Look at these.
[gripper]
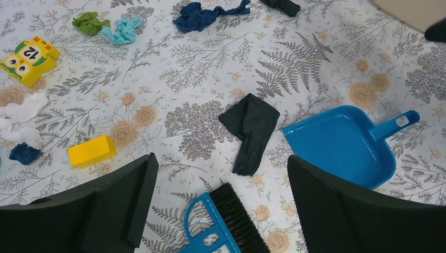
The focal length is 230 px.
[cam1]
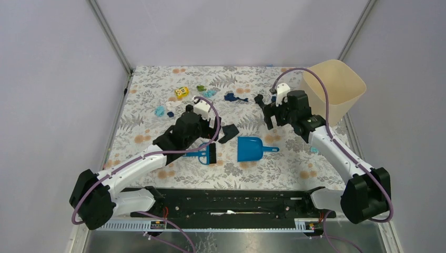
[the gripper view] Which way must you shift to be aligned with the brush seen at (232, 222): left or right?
right

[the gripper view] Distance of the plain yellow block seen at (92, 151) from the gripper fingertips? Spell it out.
twenty-two centimetres

